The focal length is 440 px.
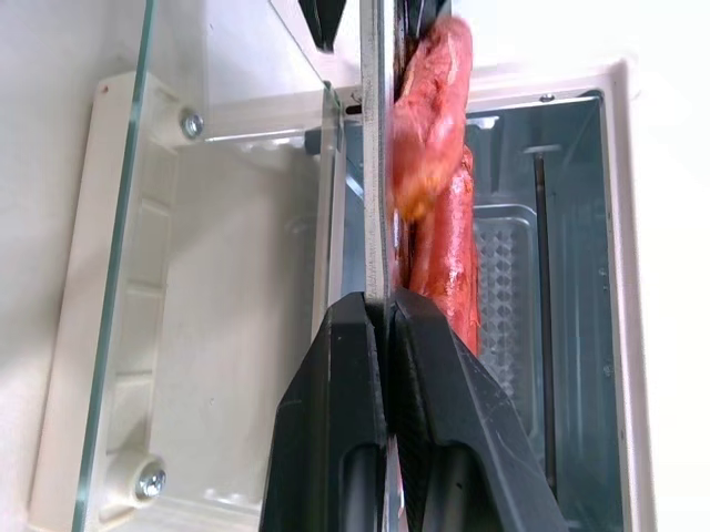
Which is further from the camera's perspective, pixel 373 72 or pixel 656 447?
pixel 656 447

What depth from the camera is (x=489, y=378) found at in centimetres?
6.7

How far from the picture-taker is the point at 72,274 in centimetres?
15.2

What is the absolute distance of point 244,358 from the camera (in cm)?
25.2

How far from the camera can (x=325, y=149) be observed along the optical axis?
25.9cm

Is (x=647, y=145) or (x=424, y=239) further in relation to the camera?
(x=647, y=145)

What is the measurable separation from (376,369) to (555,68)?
24.0 cm

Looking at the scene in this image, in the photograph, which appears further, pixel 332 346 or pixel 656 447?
pixel 656 447

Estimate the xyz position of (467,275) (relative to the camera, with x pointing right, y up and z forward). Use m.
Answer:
(0.030, -0.002, 0.112)

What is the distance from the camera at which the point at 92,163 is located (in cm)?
16.2

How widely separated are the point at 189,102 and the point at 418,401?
0.208 meters

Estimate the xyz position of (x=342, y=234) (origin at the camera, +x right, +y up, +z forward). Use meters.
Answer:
(-0.005, 0.019, 0.260)

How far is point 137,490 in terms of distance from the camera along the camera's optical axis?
0.161 meters

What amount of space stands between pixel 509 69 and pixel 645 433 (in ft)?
0.663

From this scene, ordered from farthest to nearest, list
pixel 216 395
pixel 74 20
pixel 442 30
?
1. pixel 216 395
2. pixel 74 20
3. pixel 442 30

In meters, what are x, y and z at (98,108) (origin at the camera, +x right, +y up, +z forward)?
(-0.098, 0.061, 0.167)

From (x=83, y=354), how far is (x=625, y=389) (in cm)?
23.0

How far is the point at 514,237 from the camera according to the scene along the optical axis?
335 mm

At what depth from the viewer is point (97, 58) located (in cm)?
17.0

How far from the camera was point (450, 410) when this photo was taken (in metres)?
0.059

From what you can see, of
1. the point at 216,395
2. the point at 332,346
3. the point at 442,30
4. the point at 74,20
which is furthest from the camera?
the point at 216,395

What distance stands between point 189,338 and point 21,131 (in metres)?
0.107

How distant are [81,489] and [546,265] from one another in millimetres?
299
